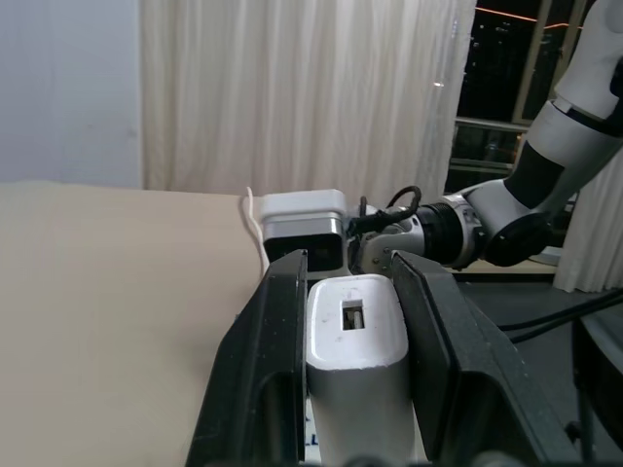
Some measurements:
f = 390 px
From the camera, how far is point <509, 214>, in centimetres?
It's about 32.2cm away.
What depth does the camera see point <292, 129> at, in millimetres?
I'd estimate 1405mm.
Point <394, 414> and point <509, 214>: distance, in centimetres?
I get 29.1cm.
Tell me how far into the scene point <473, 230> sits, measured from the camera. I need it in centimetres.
I'd estimate 33.3cm.
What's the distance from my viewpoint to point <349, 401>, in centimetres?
Depth: 7.6cm.
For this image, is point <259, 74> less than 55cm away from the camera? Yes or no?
no
